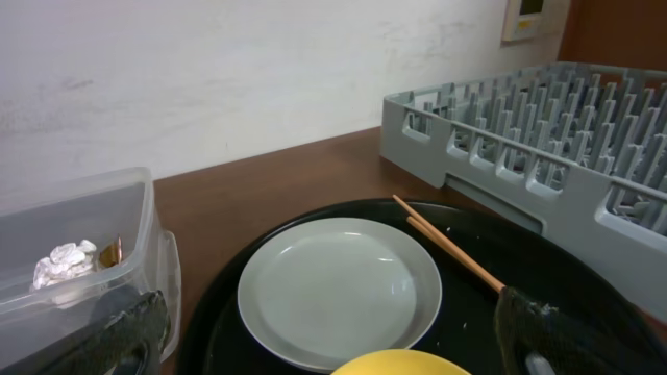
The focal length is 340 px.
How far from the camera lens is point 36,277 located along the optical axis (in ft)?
1.039

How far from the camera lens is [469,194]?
1.466 ft

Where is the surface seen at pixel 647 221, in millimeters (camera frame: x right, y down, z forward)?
(344, 36, 368)

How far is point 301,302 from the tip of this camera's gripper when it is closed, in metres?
0.236

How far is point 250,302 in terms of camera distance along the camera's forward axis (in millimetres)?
306

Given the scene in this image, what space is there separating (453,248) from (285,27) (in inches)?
17.76

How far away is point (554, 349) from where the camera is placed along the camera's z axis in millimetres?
71

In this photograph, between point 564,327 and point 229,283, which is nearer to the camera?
point 564,327

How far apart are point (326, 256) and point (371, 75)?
17.60 inches

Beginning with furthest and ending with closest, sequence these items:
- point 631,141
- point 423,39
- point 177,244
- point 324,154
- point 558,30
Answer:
point 558,30 > point 423,39 > point 324,154 > point 631,141 > point 177,244

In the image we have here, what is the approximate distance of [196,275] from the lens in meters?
0.363

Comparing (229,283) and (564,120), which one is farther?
(564,120)

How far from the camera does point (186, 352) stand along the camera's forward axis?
26.0cm

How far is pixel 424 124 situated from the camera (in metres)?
0.505

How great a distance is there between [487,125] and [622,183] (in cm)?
36.1

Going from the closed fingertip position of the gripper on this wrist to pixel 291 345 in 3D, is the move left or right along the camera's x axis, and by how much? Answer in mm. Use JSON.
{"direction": "left", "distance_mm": 34}

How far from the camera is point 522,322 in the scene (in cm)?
8.2

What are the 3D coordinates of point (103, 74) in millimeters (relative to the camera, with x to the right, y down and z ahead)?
(-330, -163, 481)

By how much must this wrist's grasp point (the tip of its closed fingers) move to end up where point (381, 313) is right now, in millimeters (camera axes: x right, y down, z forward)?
(44, 78, 207)

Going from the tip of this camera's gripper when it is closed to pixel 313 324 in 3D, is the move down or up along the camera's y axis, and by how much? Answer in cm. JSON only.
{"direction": "down", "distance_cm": 8.5}

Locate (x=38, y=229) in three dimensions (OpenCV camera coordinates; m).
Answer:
(-0.301, 0.042, 0.340)

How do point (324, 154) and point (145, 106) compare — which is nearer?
point (145, 106)

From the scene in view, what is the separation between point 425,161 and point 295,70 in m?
0.289

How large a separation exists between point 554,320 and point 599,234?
0.311m

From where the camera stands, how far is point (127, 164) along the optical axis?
54.1 cm

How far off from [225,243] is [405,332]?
23.7 centimetres

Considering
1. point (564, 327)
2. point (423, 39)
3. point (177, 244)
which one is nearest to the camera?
point (564, 327)
